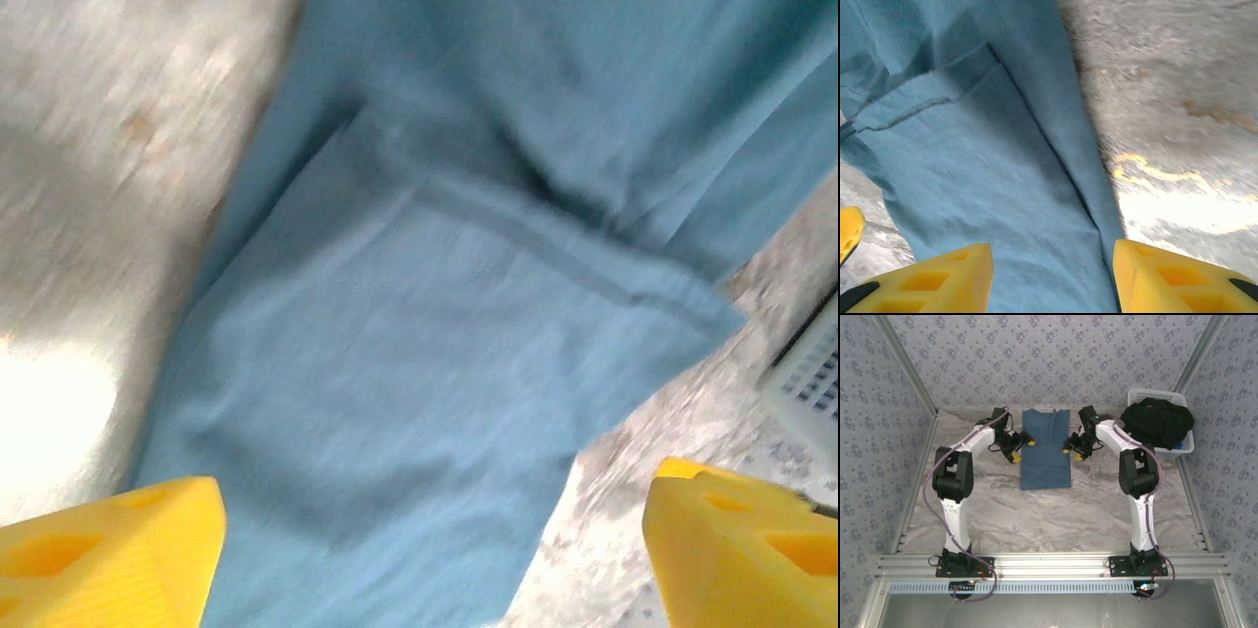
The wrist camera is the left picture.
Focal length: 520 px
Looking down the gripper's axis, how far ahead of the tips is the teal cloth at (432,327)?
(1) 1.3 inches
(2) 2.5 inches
(2) 2.5 inches

